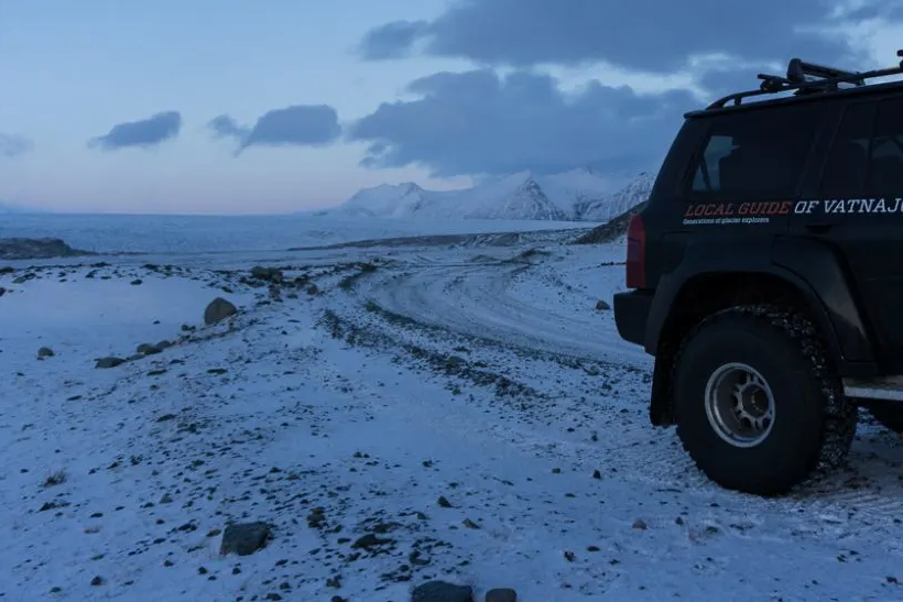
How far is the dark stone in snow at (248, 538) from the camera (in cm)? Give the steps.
Endpoints: (221, 540), (271, 537)
Real span: about 26.6 cm
Span in pixels = sqrt((271 - 221)^2 + (540 - 537)^2) = 50 px
Focal length: about 740 px
Distance = focal length * real span / span in pixels = 740 * 26.6 / 50 = 393.7 cm
